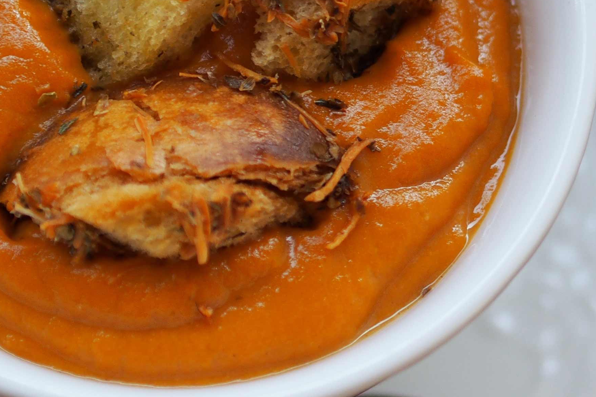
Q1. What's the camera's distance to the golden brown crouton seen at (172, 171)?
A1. 18.3 cm.

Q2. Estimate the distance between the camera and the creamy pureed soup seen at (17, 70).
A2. 19.0 cm.

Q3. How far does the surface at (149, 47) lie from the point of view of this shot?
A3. 19.5 cm.

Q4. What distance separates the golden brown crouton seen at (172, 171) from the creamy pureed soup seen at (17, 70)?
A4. 2.5 cm.

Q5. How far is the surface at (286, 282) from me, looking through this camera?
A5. 18.8 cm.

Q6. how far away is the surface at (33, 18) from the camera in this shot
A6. 19.2 cm.

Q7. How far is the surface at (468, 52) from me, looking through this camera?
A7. 20.2 cm.

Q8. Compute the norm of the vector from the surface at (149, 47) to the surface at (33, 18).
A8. 1.5 cm.

